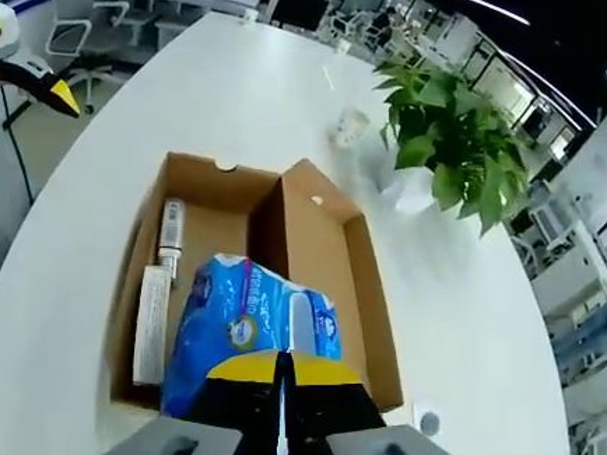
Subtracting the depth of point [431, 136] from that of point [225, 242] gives -0.06 m.
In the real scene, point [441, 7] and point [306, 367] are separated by 7.51 m, point to point.
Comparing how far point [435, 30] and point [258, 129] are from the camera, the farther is point [435, 30].
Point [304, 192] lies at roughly 0.41 m from the camera.
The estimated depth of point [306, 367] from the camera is 0.10 m.
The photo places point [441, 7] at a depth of 4.77 m.
